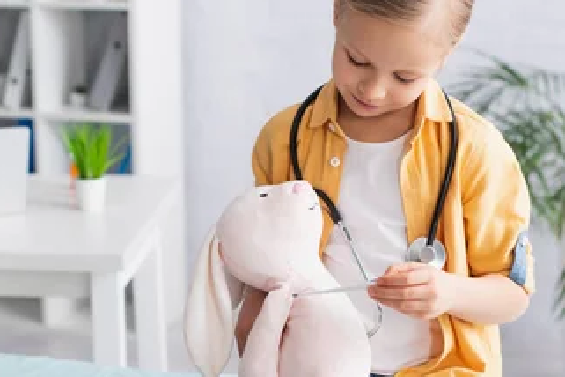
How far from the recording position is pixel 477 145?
1678 millimetres

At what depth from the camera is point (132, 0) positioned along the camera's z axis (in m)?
3.59

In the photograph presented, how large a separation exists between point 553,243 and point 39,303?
5.17ft

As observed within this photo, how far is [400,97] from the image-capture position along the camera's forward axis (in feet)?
5.20

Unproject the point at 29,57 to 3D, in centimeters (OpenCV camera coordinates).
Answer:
(-77, -40, 386)

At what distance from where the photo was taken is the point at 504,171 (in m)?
1.69

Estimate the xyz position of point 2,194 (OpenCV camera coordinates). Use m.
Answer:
(-0.52, 0.01, 2.37)

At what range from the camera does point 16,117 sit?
12.6ft

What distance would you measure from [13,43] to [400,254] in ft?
8.66

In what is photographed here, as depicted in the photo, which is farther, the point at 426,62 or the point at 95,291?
the point at 95,291

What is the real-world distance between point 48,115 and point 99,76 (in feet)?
0.62

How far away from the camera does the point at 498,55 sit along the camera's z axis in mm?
3559

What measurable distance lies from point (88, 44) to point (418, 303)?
8.62 ft

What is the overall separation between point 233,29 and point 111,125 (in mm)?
518

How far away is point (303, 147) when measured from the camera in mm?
1731

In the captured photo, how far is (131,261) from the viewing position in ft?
7.39

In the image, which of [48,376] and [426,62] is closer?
[426,62]

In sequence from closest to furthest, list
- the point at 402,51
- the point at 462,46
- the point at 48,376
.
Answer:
the point at 402,51 → the point at 48,376 → the point at 462,46

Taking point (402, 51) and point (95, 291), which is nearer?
point (402, 51)

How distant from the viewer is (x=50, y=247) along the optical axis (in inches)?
86.1

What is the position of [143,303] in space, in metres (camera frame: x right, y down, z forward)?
(-0.28, 0.24, 2.61)

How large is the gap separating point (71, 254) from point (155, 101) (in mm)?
1624

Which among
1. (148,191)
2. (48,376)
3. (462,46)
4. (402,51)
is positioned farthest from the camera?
(462,46)
